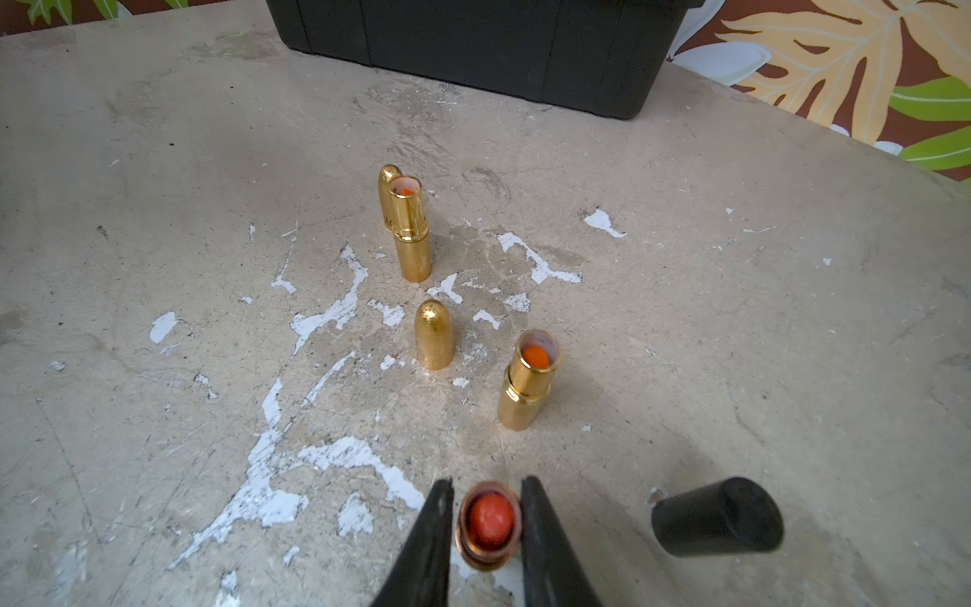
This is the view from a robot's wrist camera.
1. Suppose you drive the end effector forward by 0.02 meters. Would you still come up short of the black cap seen at (716, 518)? Write 1 for yes and 0 for no.
0
2. In the wrist image, what vertical offset does the black cap seen at (716, 518) have from the end effector's pointing axis? [metres] No need to be exact. Positive means up.
-0.02
3. In this picture, how far from the camera is the uncapped lipstick seen at (488, 520)? [metres] No need to be exact.
0.09
4. State the lateral offset of the black cap seen at (716, 518) with respect to the gripper tips. [metres] No need to be exact. Use signs: + is left.
-0.08
